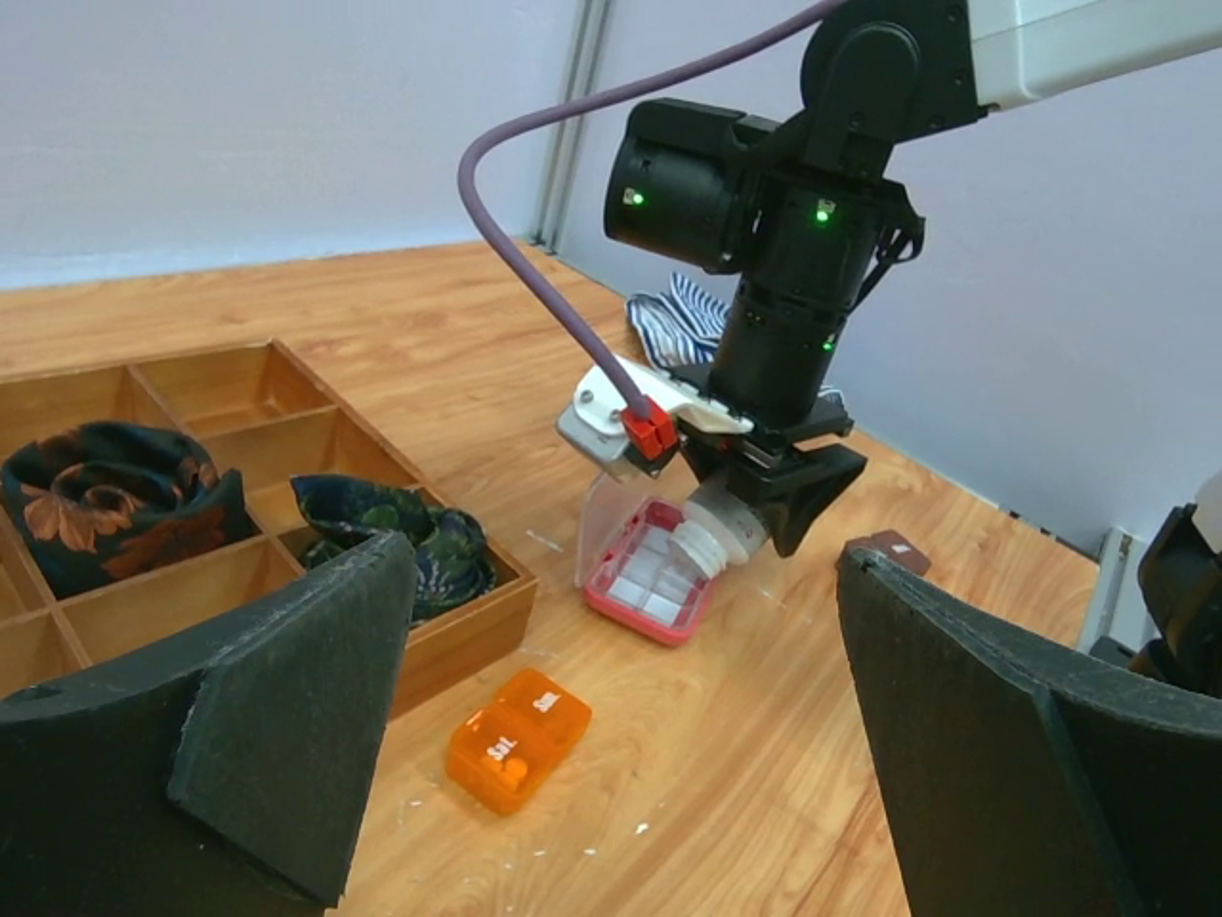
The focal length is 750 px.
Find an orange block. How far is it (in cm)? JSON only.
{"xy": [516, 740], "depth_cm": 31.6}
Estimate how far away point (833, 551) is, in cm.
53.4
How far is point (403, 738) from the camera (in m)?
0.327
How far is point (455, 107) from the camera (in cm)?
77.8
